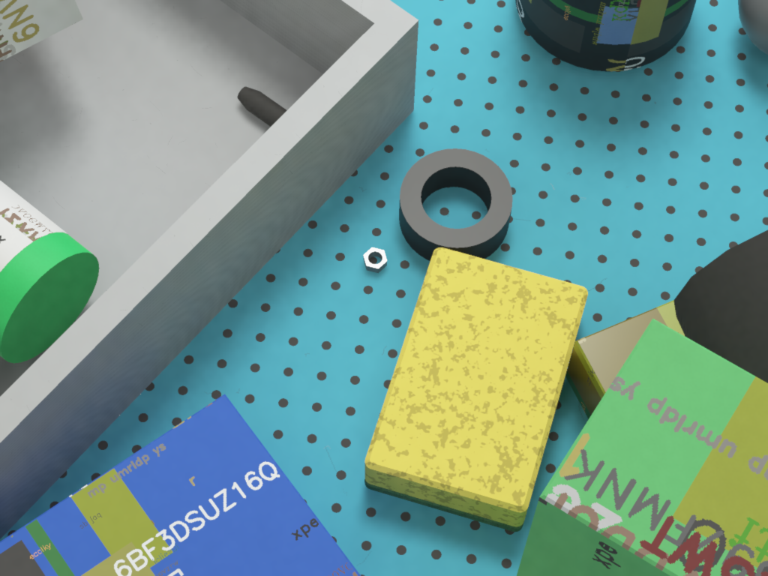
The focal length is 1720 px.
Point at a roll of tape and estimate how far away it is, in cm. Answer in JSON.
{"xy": [461, 175], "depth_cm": 79.2}
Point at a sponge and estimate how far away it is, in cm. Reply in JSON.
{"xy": [475, 389], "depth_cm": 72.7}
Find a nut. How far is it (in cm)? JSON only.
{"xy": [375, 253], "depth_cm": 78.4}
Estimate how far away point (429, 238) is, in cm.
76.9
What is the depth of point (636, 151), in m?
0.812
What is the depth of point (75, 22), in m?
0.769
